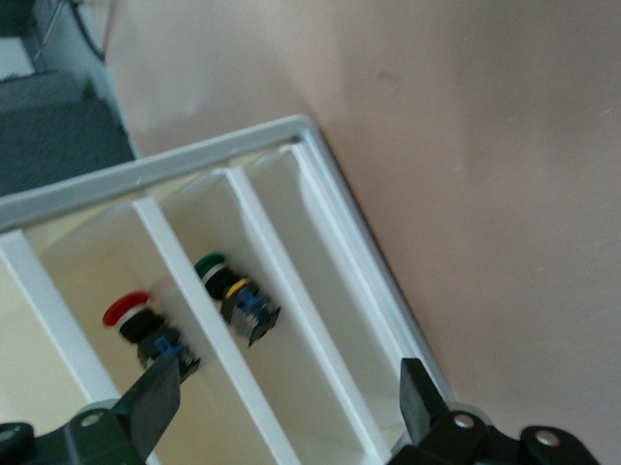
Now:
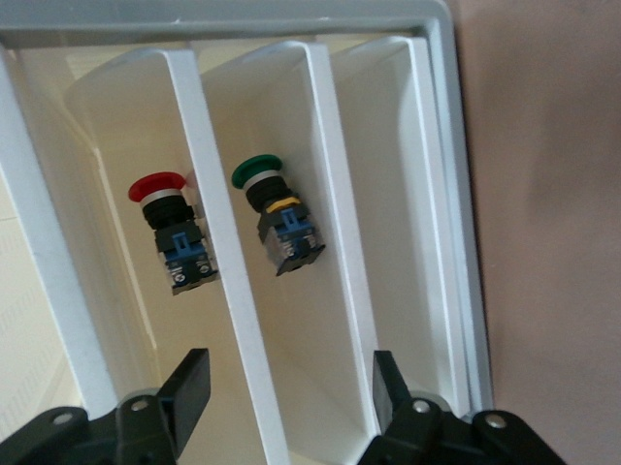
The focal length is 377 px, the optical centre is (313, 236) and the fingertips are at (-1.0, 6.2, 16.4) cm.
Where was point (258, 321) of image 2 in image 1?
[253, 377]
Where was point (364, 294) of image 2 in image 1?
[323, 331]
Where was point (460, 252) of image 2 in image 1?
[378, 277]
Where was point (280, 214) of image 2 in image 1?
[238, 295]
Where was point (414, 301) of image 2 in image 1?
[362, 328]
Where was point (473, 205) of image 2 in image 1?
[374, 239]
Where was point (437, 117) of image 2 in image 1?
[328, 189]
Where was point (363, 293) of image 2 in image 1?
[322, 331]
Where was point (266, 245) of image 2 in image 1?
[233, 324]
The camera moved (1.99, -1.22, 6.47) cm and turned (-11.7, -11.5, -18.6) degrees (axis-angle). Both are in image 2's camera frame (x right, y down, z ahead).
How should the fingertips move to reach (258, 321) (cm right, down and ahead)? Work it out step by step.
In image 1: (253, 377)
Lens distortion: small
With the camera's turn undone = (253, 377) rotated by (11.7, 11.5, 18.6) degrees = (302, 281)
Disparity in x = 302 - 258 = 44 px
Pixels from centre = 302 - 313 = -11 px
Depth = (focal length * move right - pixels from centre * move ahead) / disparity = (377 * 1.99 - (-11) * 6.47) / 44 = (750.23 - (-71.17)) / 44 = 821.4 / 44 = 18.7 cm
Right of the camera = (x - centre x) * depth / focal length = (258 - 313) * 18.7 / 377 = -2.7 cm
Down from the camera = (y - centre y) * depth / focal length = (321 - 236) * 18.7 / 377 = 4.2 cm
From the fingertips = (right, down, depth) - fingertips = (-2.7, 4.2, 18.7) - (-1.0, 6.2, 16.4) = (-1.7, -2.0, 2.3) cm
Would the fingertips close on that exact spot? no
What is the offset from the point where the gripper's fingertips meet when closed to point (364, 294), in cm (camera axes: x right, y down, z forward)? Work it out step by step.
In image 1: (323, 331)
Lens distortion: small
With the camera's turn undone = (323, 331) rotated by (11.7, 11.5, 18.6) degrees = (379, 265)
Disparity in y = 265 - 294 = -29 px
Pixels from centre = 265 - 236 = 29 px
Depth = (focal length * move down - pixels from centre * move ahead) / disparity = (377 * (-1.22) - 29 * 6.47) / (-29) = (-459.94 - 187.63) / (-29) = -647.57 / (-29) = 22.3 cm
Right of the camera = (x - centre x) * depth / focal length = (364 - 313) * 22.3 / 377 = 3.0 cm
Down from the camera = (y - centre y) * depth / focal length = (294 - 236) * 22.3 / 377 = 3.4 cm
From the fingertips = (right, down, depth) - fingertips = (3.0, 3.4, 22.3) - (-1.0, 6.2, 16.4) = (4.0, -2.8, 5.9) cm
Would the fingertips close on that exact spot? no
